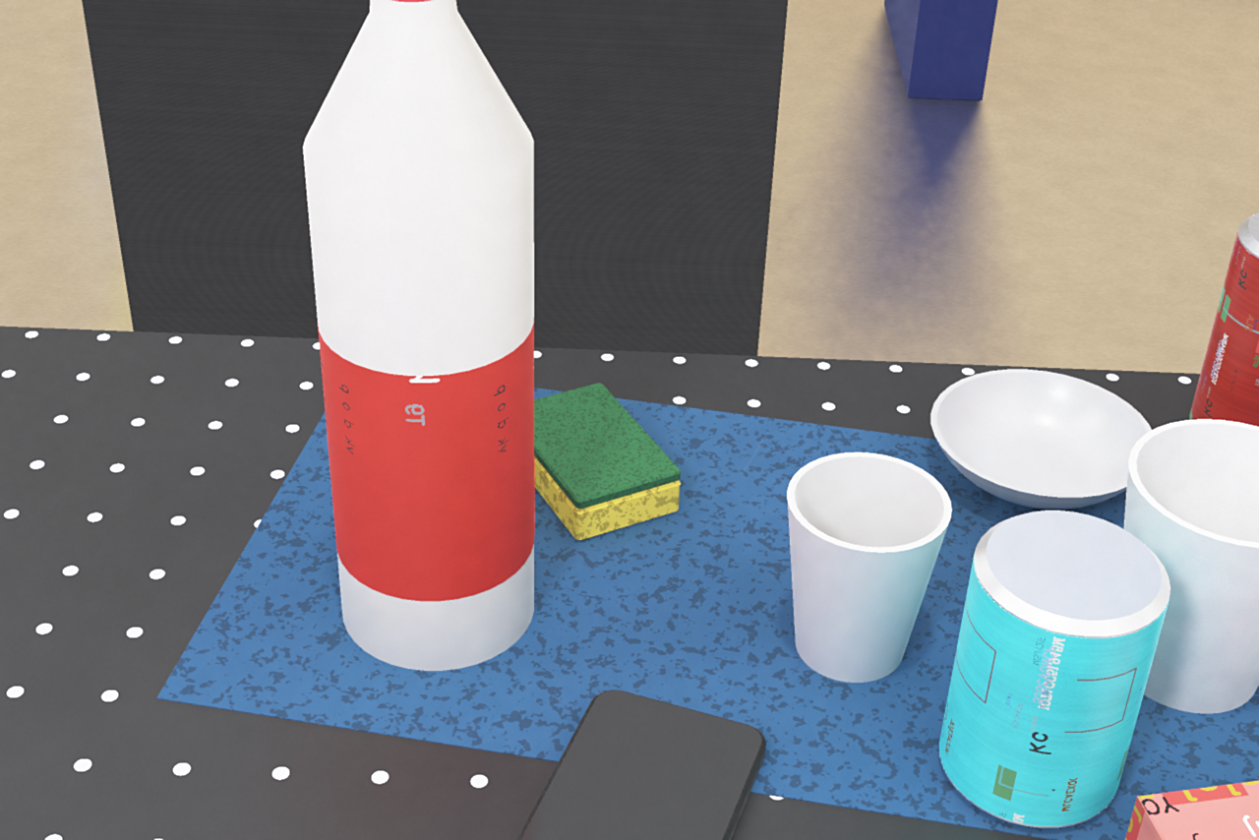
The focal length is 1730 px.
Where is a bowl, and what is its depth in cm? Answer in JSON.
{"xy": [1038, 437], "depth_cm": 91.7}
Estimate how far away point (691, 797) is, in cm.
69.4
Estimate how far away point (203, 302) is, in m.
2.127
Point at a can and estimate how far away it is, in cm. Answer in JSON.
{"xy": [1051, 666], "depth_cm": 64.5}
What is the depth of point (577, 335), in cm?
214.0
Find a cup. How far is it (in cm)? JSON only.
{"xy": [1200, 562], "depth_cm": 69.9}
